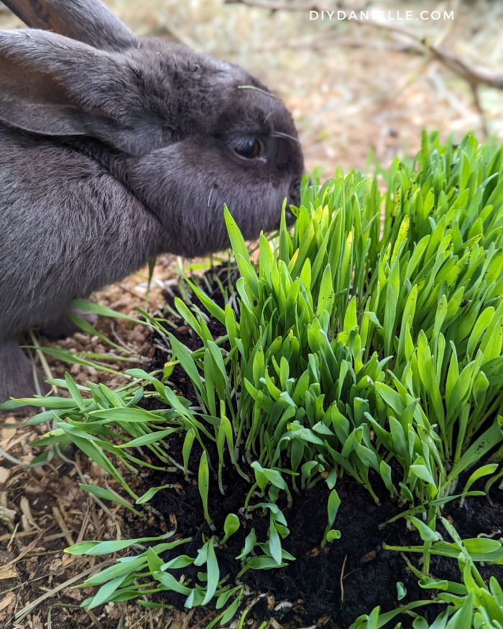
Estimate depth: the young seedling @ column 205, row 487.
around 32.3 cm
What distance is the fallen twig @ column 60, row 588 from the camera at?
around 35.2 cm
Distance from camera to pixel column 265, row 290: does it exceed 15 cm?
yes
Distance, the young seedling @ column 205, row 487 to the fallen twig @ column 60, row 588?
around 9.6 cm
Please verify whether the lens is less than 70 cm from pixel column 186, row 108.
yes
Range to pixel column 29, row 149?
around 42.8 cm
What is the depth value of pixel column 141, row 251?
around 46.3 cm
